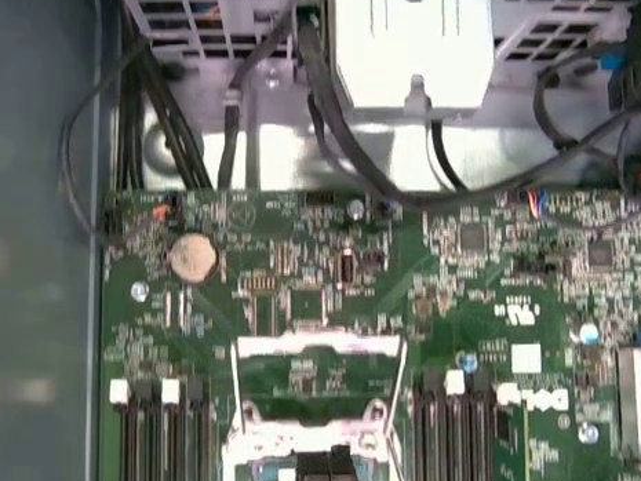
[INFO] depth reading for the cpu cover at (x=319, y=339): 232 millimeters.
[INFO] the spot at pixel (x=422, y=434) depth (from camera): 233 millimeters.
[INFO] the spot at pixel (x=479, y=144) distance from viewpoint: 266 millimeters.
[INFO] true distance the spot at pixel (x=618, y=430) to the cpu cover at (x=319, y=339): 138 millimeters.
[INFO] farthest of the spot at pixel (x=349, y=66) and the spot at pixel (x=598, y=207): The spot at pixel (x=598, y=207).
[INFO] the spot at pixel (x=549, y=451) camera range: 239 millimeters.
